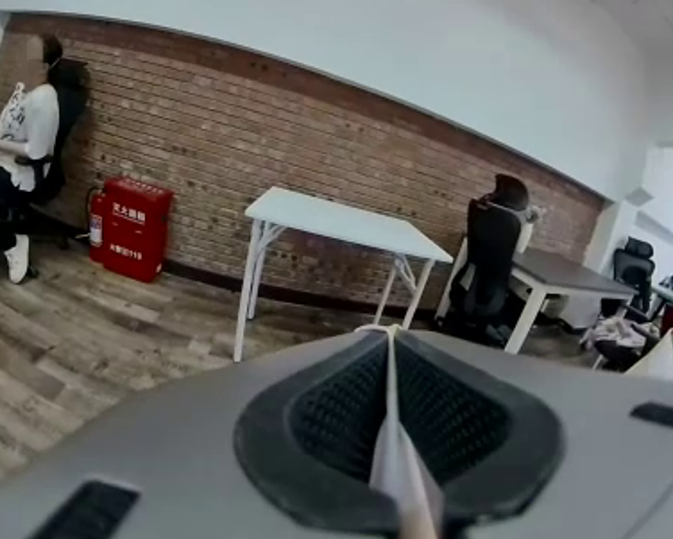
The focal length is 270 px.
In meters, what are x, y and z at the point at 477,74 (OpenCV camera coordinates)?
(0.847, -1.180, 1.225)

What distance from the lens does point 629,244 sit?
1.787m

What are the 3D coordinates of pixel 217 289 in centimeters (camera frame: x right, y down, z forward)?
(-75.2, 14.3, 174.1)

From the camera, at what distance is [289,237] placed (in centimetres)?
171.1

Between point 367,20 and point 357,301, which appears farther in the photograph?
point 357,301

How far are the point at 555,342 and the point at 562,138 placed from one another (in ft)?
6.163

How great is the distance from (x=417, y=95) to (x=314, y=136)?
2.179ft

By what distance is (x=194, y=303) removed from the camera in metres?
1.557

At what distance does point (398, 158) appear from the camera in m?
1.551

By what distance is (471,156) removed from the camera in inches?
62.13

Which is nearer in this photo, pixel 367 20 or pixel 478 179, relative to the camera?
pixel 367 20

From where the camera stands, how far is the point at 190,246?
65.03 inches

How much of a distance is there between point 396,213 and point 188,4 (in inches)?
70.04

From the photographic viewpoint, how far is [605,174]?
1594 millimetres

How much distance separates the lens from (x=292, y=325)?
170.4cm

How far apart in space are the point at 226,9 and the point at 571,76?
245.2cm
